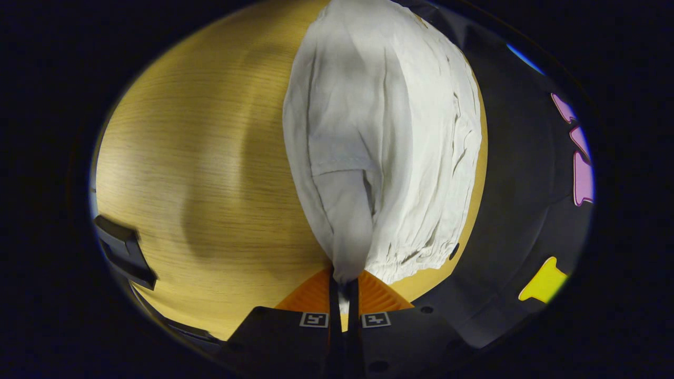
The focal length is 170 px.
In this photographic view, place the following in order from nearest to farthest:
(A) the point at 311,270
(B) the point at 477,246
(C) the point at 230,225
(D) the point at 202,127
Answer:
1. (D) the point at 202,127
2. (C) the point at 230,225
3. (A) the point at 311,270
4. (B) the point at 477,246

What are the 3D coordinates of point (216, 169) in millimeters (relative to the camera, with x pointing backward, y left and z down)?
(-78, 70, -16)

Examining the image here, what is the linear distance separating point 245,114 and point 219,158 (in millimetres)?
32

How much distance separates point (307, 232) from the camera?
4.67 inches

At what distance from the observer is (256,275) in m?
0.10

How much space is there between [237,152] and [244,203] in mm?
35

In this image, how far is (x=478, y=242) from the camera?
356 mm

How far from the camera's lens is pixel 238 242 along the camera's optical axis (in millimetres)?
94

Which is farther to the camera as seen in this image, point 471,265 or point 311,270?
point 471,265

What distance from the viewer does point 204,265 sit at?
0.08 m

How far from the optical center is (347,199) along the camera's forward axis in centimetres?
11.5

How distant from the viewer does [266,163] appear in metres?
0.09

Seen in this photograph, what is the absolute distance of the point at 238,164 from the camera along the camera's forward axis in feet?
0.28

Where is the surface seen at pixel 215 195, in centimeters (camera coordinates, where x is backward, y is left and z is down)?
(-8.1, 7.3, 0.1)

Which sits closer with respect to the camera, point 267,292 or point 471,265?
point 267,292

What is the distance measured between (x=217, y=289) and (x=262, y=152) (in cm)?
13.0

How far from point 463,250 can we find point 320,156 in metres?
0.56
